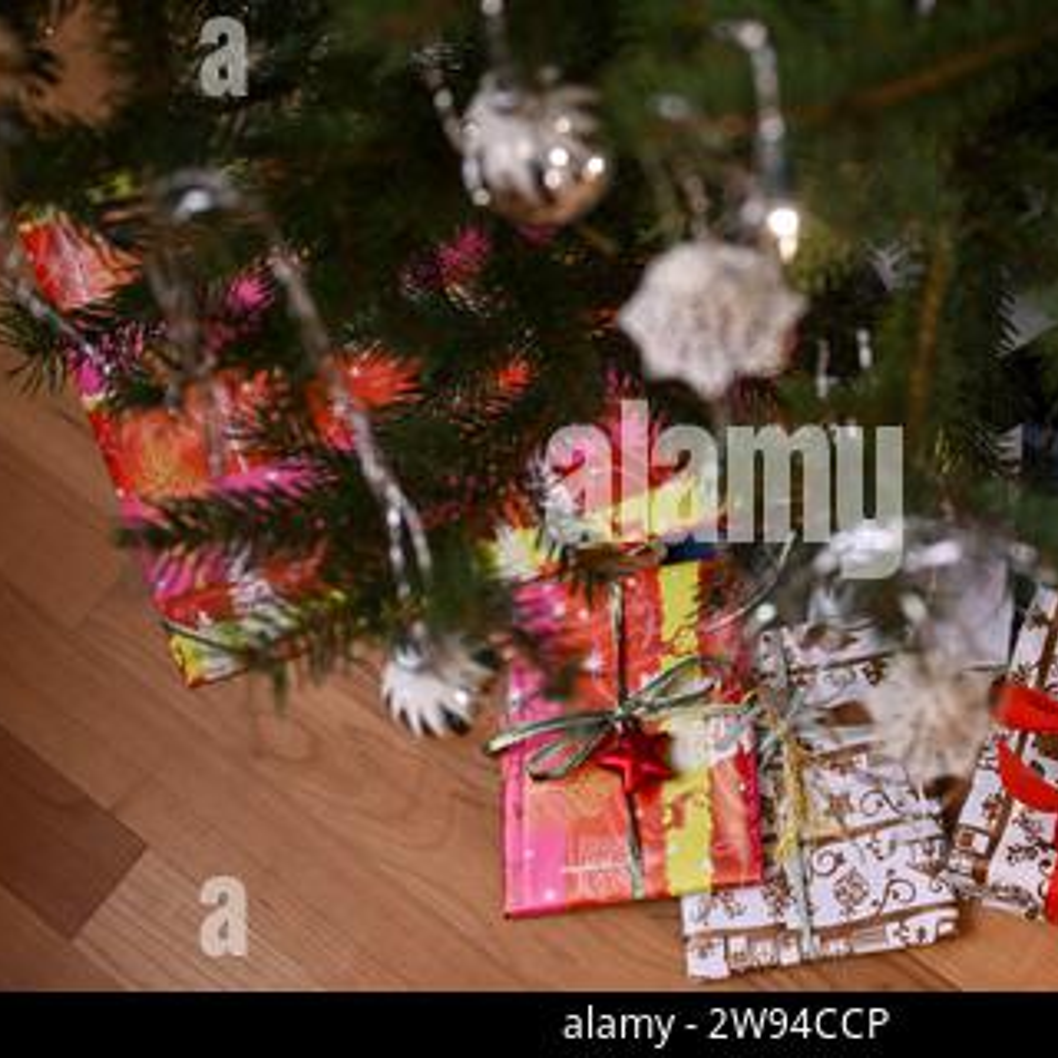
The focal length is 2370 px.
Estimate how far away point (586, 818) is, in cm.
124.0
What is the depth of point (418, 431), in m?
1.016
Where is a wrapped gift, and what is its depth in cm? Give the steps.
Location: (196, 447)
Endpoints: (67, 219), (272, 636)
Span in the image = sqrt((272 - 67)**2 + (636 - 219)**2) = 465 px
True span ~ 24.6 cm
Depth = focal length * true span / span in the image = 2370 * 24.6 / 465 = 125.4 cm
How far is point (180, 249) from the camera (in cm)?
95.6
